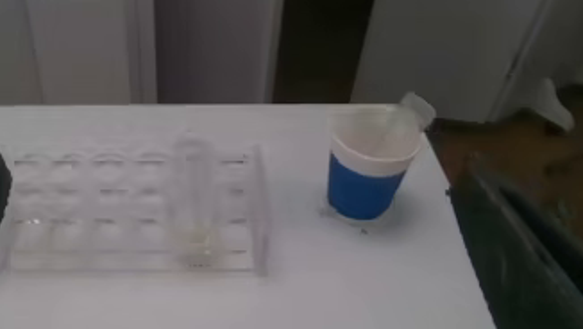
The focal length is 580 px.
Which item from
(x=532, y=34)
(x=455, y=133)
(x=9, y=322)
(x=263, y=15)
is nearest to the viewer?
(x=9, y=322)

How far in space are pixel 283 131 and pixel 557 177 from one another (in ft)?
4.322

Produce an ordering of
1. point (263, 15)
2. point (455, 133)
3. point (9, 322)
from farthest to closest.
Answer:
point (455, 133)
point (263, 15)
point (9, 322)

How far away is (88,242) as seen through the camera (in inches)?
19.39

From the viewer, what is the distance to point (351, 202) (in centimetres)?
54.4

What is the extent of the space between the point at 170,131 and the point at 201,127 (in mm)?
35

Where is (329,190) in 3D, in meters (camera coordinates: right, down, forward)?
(0.034, 0.025, 0.558)

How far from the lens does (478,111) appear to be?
5.920ft

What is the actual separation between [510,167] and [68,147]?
144.1 cm

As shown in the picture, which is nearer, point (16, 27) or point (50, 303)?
point (50, 303)

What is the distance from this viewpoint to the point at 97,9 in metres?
1.110

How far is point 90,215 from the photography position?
0.490 metres

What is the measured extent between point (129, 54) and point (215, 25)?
0.267m

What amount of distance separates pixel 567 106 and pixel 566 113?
0.439 ft

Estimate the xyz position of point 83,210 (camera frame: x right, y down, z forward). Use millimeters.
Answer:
(-183, 39, 487)

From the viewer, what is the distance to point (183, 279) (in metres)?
0.489

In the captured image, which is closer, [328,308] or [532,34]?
[328,308]

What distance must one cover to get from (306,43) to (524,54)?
2.436 ft

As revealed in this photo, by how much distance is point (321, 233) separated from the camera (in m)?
0.550

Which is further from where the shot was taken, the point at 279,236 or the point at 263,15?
the point at 263,15

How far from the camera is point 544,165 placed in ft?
5.858

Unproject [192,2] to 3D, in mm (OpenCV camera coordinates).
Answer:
(-227, -367, 1322)

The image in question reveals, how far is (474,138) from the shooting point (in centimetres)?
184.1
